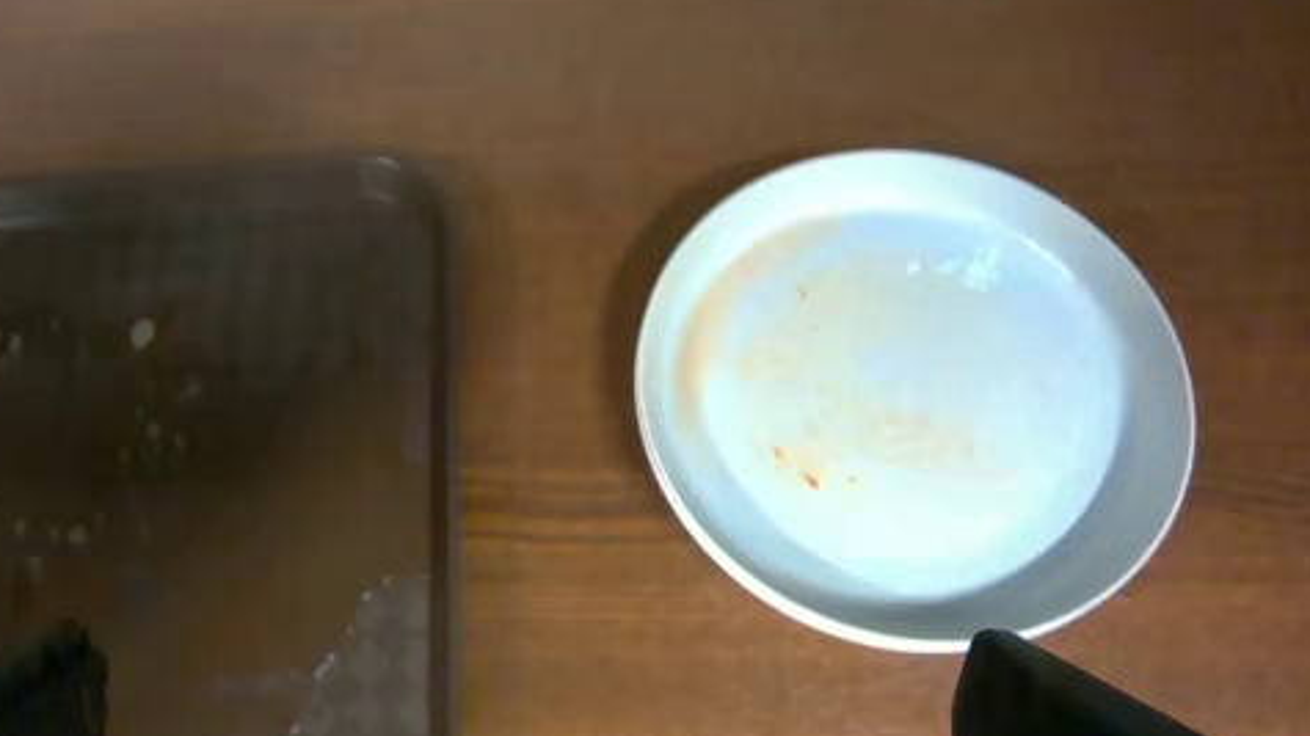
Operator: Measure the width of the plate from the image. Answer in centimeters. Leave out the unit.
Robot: 19.2
